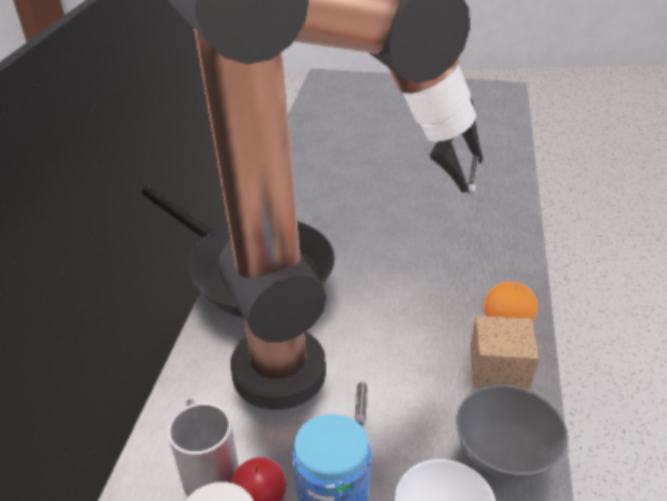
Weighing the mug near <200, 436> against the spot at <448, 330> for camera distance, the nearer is the mug near <200, 436>.
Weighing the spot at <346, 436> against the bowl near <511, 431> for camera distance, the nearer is the spot at <346, 436>.
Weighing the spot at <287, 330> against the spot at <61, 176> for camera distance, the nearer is the spot at <287, 330>.
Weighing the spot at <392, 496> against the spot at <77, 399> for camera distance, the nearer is the spot at <392, 496>.
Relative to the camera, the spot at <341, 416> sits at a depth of 690 mm.
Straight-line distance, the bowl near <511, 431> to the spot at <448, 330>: 202 mm.
